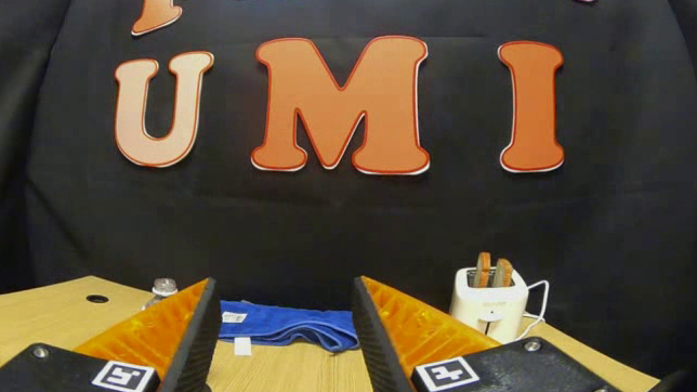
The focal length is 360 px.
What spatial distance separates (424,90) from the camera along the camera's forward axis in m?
0.62

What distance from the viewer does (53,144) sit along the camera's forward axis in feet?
2.31

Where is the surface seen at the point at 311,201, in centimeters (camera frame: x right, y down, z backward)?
(-7.2, 1.4, -67.1)

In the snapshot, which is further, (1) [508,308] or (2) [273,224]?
(2) [273,224]

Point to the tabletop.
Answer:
[300,391]

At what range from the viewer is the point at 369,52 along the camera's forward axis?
631 millimetres

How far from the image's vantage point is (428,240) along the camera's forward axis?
2.166 feet

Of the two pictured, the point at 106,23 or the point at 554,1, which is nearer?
the point at 554,1

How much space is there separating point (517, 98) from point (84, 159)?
3.400 ft

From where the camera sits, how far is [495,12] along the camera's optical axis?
23.72 inches

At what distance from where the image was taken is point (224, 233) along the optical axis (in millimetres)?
696

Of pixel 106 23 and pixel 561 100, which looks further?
pixel 106 23

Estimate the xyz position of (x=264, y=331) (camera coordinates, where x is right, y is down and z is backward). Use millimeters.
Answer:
(-144, 306, -608)

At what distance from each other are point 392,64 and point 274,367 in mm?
664

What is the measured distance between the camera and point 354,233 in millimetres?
673

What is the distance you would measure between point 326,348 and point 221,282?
0.29m

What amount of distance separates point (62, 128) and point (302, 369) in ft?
3.02

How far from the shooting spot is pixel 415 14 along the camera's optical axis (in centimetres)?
62.6
